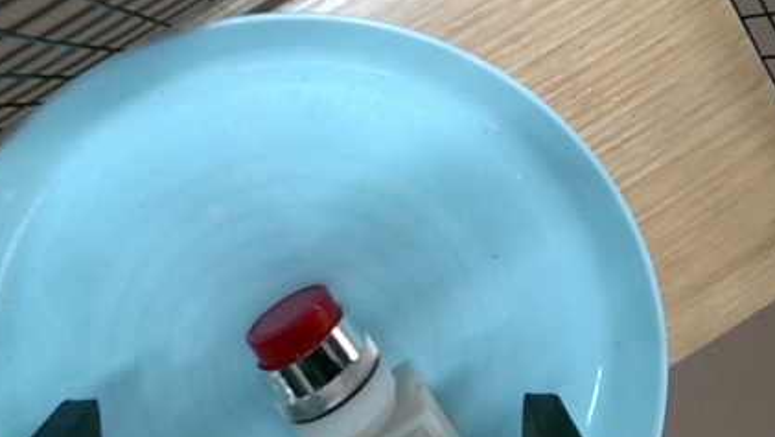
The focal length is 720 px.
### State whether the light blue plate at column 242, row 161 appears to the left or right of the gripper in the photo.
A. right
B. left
B

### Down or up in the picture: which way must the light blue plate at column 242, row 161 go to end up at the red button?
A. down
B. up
A

